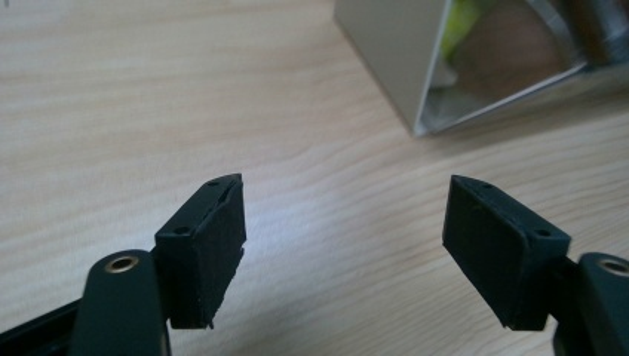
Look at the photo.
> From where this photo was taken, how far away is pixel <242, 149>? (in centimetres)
16.6 cm.
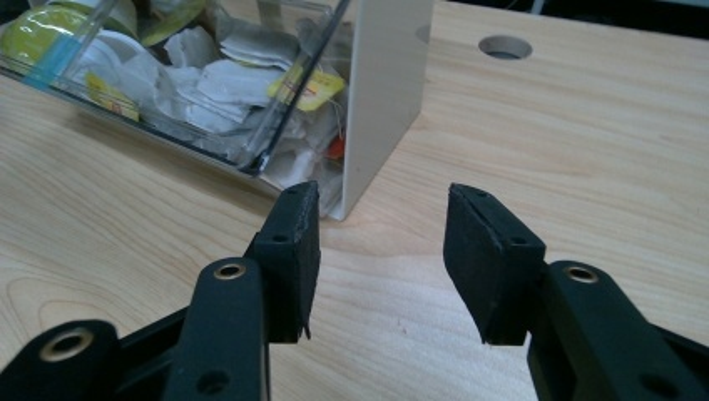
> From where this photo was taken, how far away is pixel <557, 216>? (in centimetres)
21.4 cm.
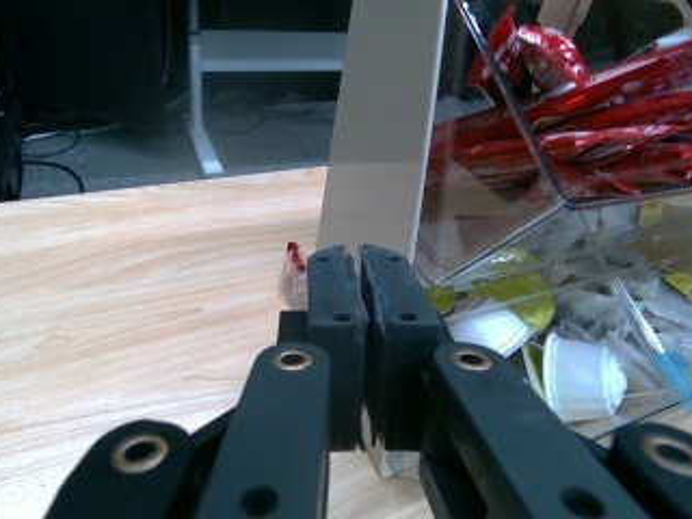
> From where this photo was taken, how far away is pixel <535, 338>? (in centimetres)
27.3 cm.
